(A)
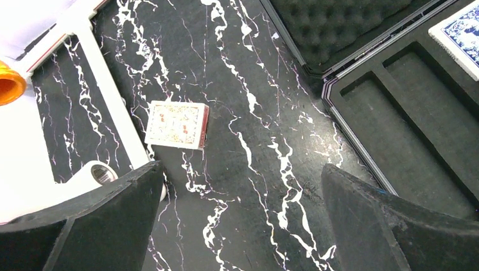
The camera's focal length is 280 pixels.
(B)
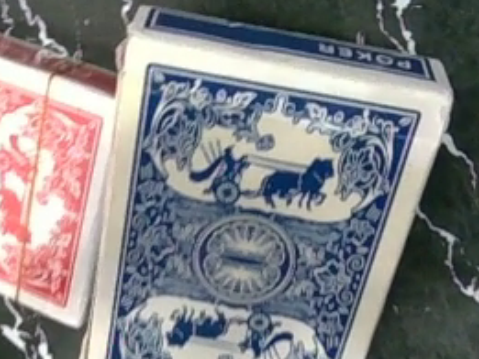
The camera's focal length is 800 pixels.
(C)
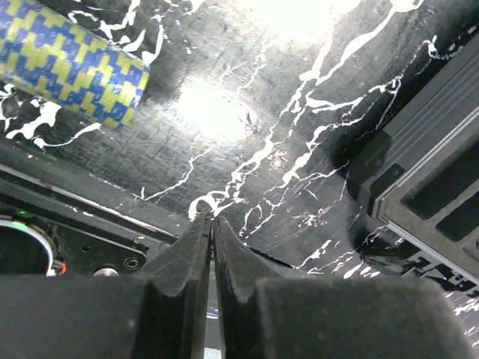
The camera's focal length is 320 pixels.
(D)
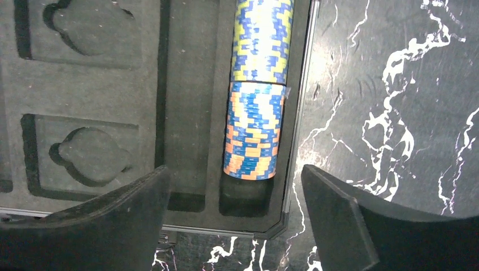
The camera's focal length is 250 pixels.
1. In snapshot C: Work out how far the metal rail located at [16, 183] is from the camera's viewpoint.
Around 20.7 cm.
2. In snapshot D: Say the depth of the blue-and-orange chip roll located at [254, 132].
Around 16.6 cm.
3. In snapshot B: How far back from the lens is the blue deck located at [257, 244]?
Around 17.4 cm.
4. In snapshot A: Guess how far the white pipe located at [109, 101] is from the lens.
Around 45.0 cm.
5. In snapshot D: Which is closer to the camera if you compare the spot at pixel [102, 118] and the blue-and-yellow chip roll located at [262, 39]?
The blue-and-yellow chip roll located at [262, 39].
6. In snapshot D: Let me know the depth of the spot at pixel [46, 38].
Around 18.4 cm.
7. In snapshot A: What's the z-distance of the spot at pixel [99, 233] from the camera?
Around 8.6 cm.
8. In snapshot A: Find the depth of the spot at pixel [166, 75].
Around 44.4 cm.
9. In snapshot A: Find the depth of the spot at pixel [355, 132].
Around 28.4 cm.
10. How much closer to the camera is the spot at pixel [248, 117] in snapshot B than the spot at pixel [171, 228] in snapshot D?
3.5 cm.
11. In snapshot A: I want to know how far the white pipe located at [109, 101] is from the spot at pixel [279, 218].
Around 32.1 cm.
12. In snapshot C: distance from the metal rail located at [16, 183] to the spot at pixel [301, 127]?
Around 20.0 cm.
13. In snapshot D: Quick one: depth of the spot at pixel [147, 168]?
Around 18.9 cm.
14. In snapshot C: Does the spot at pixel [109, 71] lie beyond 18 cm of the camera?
No.
